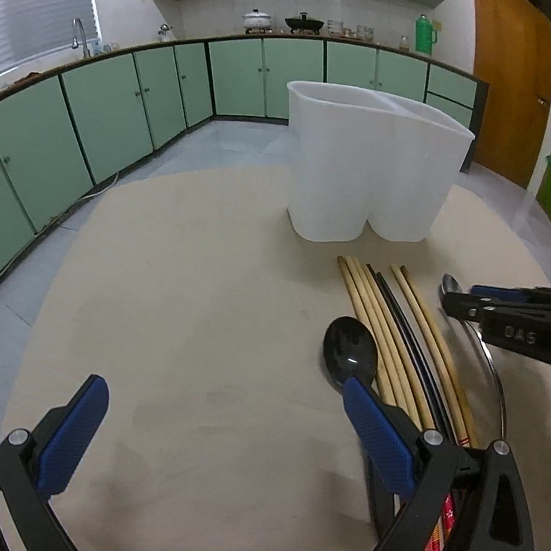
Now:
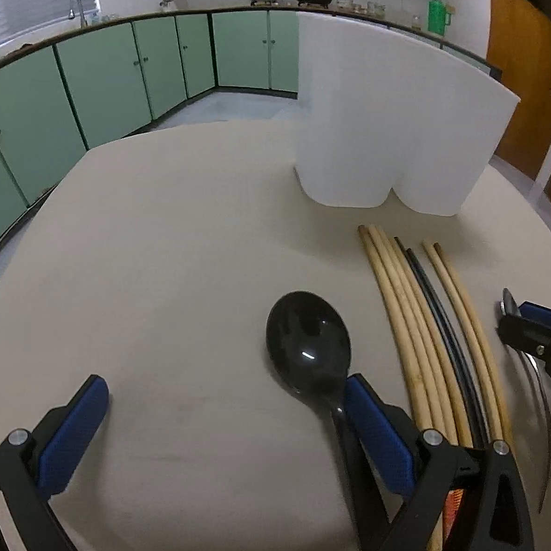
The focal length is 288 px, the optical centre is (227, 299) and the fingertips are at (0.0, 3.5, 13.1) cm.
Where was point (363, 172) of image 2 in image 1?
[341, 215]
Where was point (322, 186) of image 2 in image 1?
[309, 226]
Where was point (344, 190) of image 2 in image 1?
[327, 228]
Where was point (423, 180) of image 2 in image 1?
[391, 216]
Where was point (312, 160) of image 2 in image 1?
[302, 207]
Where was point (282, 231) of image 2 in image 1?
[276, 264]
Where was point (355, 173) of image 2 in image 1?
[335, 217]
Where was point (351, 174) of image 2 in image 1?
[332, 217]
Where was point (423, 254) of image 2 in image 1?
[391, 276]
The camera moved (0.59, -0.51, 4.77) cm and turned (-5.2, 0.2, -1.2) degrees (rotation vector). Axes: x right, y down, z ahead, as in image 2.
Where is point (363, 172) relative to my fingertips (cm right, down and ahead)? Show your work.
Match in image 1: (341, 215)
Lens distortion: too large to triangulate
Estimated depth ≈ 13.7 cm
Right of the camera ≈ 7.6 cm
Down from the camera ≈ -7.1 cm
From the fingertips = (right, down, depth) - fingertips = (7.6, -7.1, 13.7) - (0.0, 3.5, 13.1) = (7.6, -10.6, 0.6) cm
If I closed now, would that point be between the fingertips? no
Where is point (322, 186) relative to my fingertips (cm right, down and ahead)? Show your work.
Match in image 1: (309, 226)
Lens distortion: too large to triangulate
Estimated depth ≈ 15.9 cm
Right of the camera ≈ 5.8 cm
Down from the camera ≈ -6.9 cm
From the fingertips = (right, down, depth) - fingertips = (5.8, -6.9, 15.9) - (0.0, 3.5, 13.1) = (5.8, -10.4, 2.8) cm
If I closed now, would that point be between the fingertips? no
